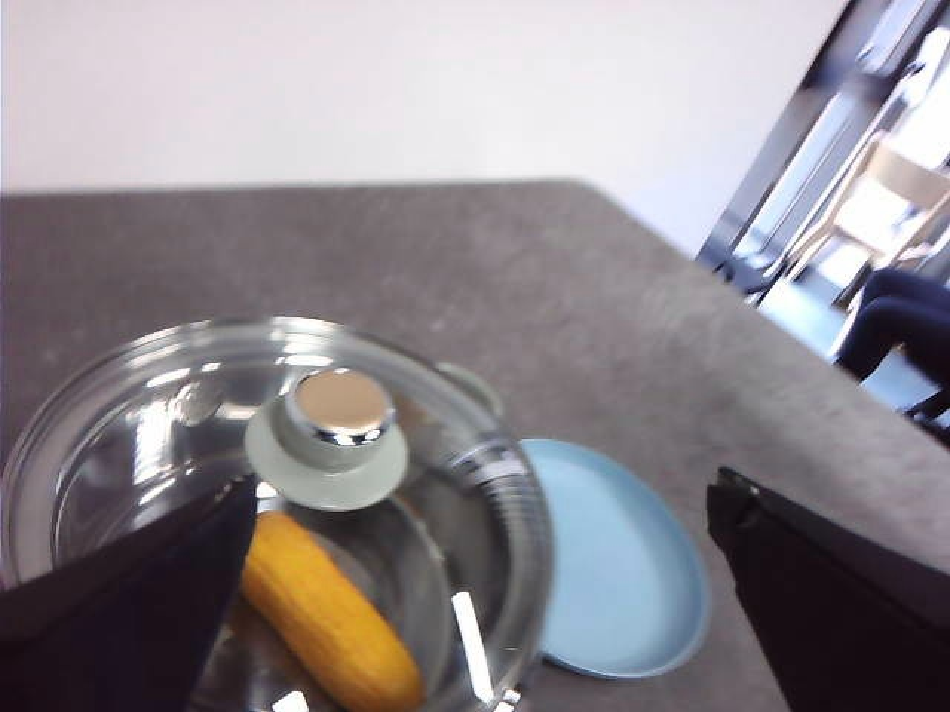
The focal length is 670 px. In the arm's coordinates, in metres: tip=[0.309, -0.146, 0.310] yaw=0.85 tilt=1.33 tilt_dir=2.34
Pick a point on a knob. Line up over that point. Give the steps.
Knob: pixel (331, 430)
Spot straight below the gripper: below the picture
Error right in the picture ≈ -0.034 m
Error up in the picture ≈ 0.117 m
Picture right, in the arm's axes = (cos(yaw), sin(yaw)) = (cos(0.85), sin(0.85)) = (0.660, 0.751)
Picture up, in the arm's axes = (-sin(yaw), cos(yaw)) = (-0.751, 0.660)
Move = error right * picture right + error up * picture up = -0.034 * (0.660, 0.751) + 0.117 * (-0.751, 0.660) = (-0.110, 0.052) m
Goal = tip + move = (0.309, -0.146) + (-0.110, 0.052) = (0.199, -0.094) m
Length of the move = sqrt((-0.110)^2 + 0.052^2) = 0.122 m
Lined up before moving (within 0.02 m)? 0.122 >= 0.02, so no
